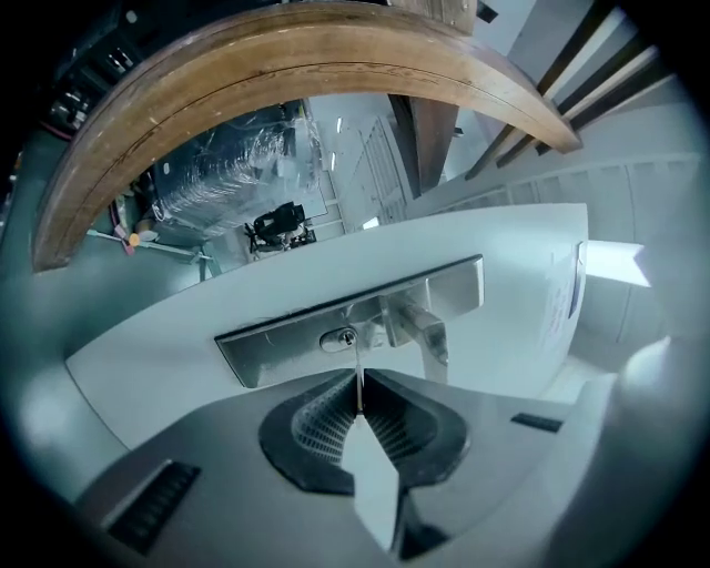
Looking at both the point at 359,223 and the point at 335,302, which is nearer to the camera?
the point at 335,302

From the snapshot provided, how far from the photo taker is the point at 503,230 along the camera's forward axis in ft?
0.676

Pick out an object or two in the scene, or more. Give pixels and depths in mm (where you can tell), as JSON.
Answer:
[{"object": "key", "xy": [358, 382]}, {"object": "lock plate", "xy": [266, 353], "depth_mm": 163}, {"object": "keyhole", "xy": [340, 340], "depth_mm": 175}, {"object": "handle", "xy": [427, 330], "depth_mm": 137}]

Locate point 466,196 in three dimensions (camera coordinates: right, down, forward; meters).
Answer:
(1.050, -0.846, 1.332)

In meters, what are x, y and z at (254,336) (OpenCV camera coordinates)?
(-0.109, 0.055, 0.158)

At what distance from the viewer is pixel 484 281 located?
21.3 cm

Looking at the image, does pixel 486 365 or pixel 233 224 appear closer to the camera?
pixel 486 365

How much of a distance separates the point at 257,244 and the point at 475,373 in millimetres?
3369

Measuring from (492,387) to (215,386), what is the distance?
529 millimetres

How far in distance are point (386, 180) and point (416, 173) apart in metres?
0.888

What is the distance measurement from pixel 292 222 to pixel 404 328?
297.4cm

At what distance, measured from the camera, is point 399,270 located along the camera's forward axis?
18.1 cm

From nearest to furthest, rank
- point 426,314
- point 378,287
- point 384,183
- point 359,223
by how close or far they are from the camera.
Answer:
point 426,314
point 378,287
point 384,183
point 359,223

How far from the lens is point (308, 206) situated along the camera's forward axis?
375.3 cm

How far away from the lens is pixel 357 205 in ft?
13.534

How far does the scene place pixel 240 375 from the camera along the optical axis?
16.2cm

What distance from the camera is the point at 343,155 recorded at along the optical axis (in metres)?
3.604

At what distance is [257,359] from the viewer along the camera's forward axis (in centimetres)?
16.3
